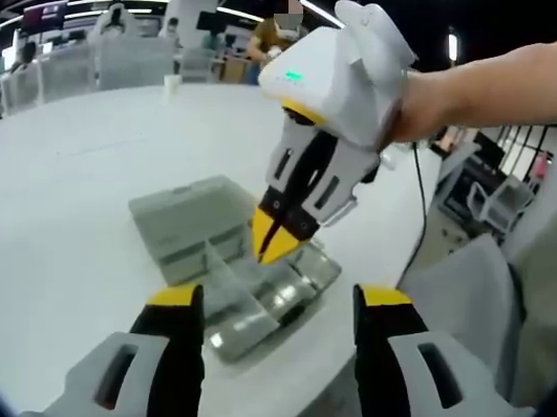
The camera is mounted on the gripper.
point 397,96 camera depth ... 9.2 cm
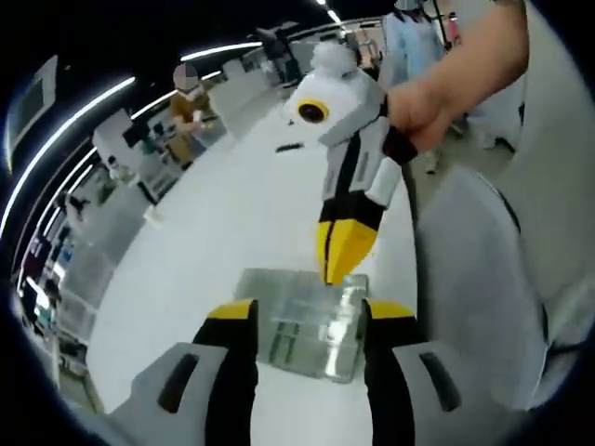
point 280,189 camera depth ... 57.3 cm
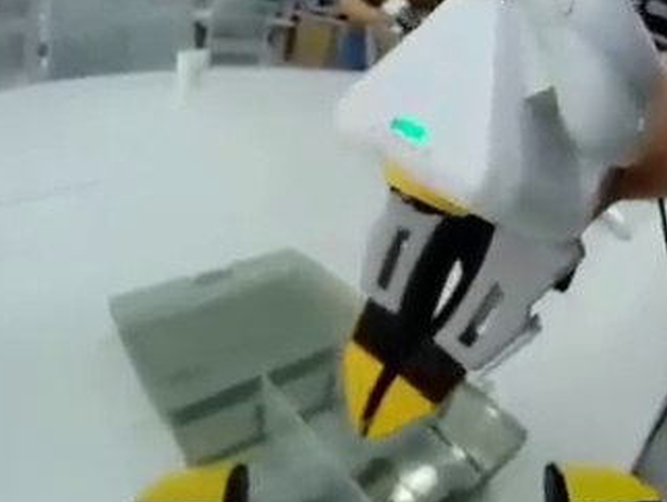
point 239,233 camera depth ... 43.2 cm
